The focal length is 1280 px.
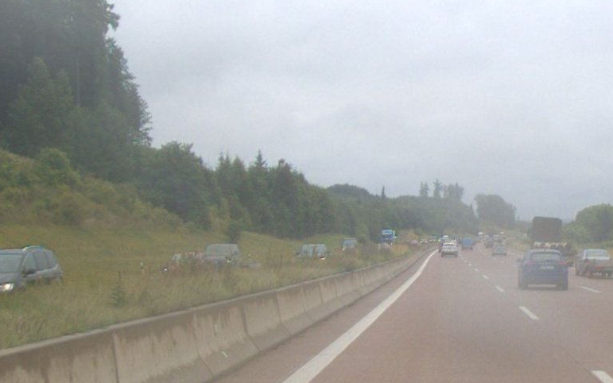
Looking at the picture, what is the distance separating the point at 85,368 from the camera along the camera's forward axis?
33.9ft

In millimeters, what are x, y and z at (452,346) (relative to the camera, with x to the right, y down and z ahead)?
(2307, 2330, 20167)

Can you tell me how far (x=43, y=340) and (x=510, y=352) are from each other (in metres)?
10.2

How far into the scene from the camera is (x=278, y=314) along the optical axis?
21173mm

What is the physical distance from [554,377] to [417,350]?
4.27m

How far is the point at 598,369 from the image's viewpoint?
52.8ft

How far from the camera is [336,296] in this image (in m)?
31.2

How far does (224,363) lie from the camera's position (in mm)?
15549

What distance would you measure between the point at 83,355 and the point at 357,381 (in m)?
5.27

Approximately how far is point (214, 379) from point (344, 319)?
12.9 metres

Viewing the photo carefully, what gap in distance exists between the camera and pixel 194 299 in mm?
15477

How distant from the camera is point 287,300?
73.7ft

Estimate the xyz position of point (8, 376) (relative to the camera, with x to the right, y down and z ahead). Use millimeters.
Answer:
(-1923, 1154, 8669)

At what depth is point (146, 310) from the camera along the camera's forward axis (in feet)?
43.5

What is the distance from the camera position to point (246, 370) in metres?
16.3

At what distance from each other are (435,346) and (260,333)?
3.01 metres

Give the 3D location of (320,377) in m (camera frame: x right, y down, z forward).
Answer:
(0.18, 2.12, 15.47)
